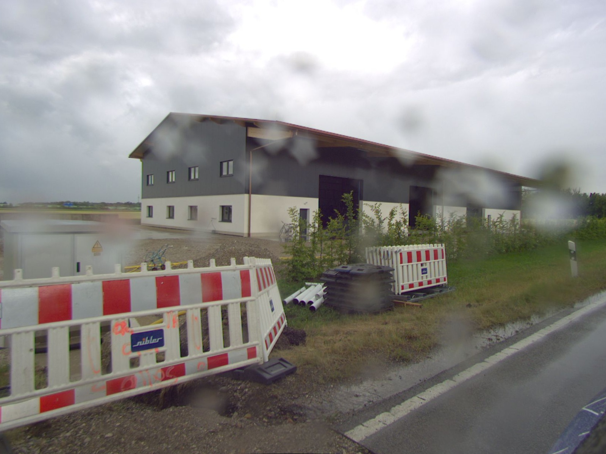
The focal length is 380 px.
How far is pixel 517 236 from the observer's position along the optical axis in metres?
18.5

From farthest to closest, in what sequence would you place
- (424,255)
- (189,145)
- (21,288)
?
(189,145), (424,255), (21,288)

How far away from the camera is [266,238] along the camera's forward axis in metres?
24.7

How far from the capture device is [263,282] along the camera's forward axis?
10981 mm

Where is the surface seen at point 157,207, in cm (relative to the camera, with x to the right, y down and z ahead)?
(-1556, -204, 3965)

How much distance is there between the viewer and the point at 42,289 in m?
7.01

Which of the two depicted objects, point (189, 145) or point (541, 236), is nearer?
point (541, 236)

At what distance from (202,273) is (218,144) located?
19.8m

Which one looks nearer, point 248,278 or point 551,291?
point 551,291

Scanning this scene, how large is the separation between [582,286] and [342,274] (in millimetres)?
5100

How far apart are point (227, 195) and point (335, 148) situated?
34.8 feet

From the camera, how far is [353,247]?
10.6 metres

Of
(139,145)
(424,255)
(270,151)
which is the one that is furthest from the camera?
(139,145)

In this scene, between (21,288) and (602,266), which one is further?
(602,266)

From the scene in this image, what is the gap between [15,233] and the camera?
262 inches

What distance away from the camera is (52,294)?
713 centimetres

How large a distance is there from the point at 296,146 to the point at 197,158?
29.6 feet

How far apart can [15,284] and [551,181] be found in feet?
220

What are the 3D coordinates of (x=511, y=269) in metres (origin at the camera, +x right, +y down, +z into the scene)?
(6.58, 1.29, 12.11)

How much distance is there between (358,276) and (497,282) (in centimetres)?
479

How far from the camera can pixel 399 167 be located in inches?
1573

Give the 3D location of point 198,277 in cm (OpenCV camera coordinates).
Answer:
(-328, 150, 1168)

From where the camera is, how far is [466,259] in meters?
12.8
